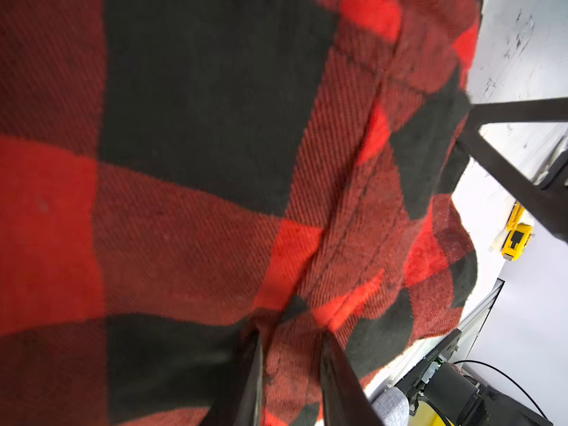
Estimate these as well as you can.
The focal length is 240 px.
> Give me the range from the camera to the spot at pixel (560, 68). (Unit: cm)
25.1 centimeters
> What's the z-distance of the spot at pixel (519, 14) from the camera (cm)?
16.5 centimeters
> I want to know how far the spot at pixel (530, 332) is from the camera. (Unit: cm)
50.9 centimeters
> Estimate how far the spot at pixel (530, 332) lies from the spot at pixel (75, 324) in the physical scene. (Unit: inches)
30.7 inches
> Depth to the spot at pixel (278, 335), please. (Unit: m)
0.088 meters
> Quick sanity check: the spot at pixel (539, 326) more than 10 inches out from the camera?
yes
